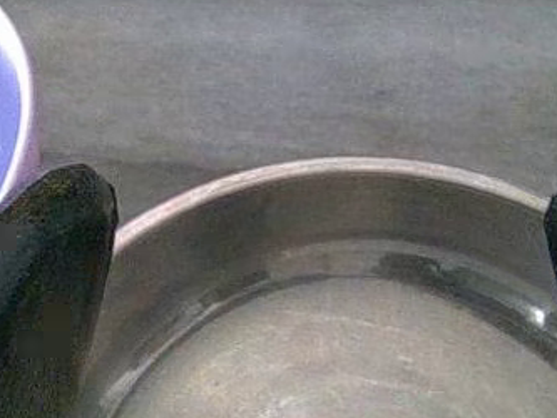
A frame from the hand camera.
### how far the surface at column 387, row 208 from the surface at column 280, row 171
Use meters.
0.026 m.

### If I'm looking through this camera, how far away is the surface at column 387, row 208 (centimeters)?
15.4 cm.

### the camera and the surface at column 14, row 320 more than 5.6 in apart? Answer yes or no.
No.

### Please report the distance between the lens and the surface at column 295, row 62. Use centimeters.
22.3 cm.

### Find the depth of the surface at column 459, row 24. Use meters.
0.237 m.

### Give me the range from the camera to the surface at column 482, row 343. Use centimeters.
15.0 cm.

